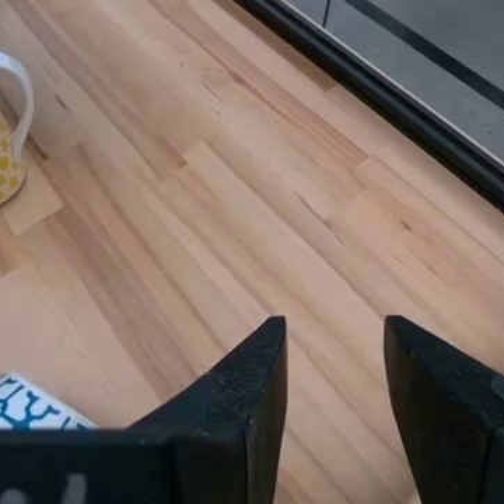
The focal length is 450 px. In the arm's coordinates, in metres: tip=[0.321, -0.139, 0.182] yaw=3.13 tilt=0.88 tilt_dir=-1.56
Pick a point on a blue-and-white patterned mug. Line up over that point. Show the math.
Blue-and-white patterned mug: at (13, 405)
Where the gripper would land: (325, 442)
Offset right in the picture ~ -0.152 m
Offset up in the picture ~ 0.006 m
Picture right, in the arm's axes = (cos(yaw), sin(yaw)) = (cos(3.13), sin(3.13)) = (-1.000, 0.012)
Picture up, in the arm's axes = (-sin(yaw), cos(yaw)) = (-0.012, -1.000)
Move = offset right * picture right + offset up * picture up = -0.152 * (-1.000, 0.012) + 0.006 * (-0.012, -1.000) = (0.152, -0.008) m
Goal = tip + move = (0.321, -0.139) + (0.152, -0.008) = (0.473, -0.147) m
Distance to move = sqrt(0.152**2 + (-0.008)**2) = 0.152 m
Already lined up (within 0.02 m)? 0.152 >= 0.02, so no
